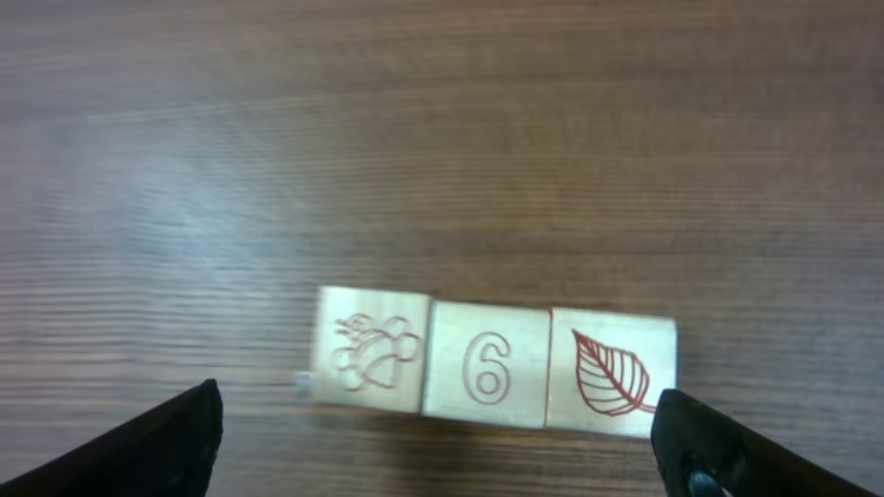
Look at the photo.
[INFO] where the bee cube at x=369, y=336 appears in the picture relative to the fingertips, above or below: above
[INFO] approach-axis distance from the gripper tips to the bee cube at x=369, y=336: 2.4 cm
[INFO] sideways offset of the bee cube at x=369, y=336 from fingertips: 1.8 cm left
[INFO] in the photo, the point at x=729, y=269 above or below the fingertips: above
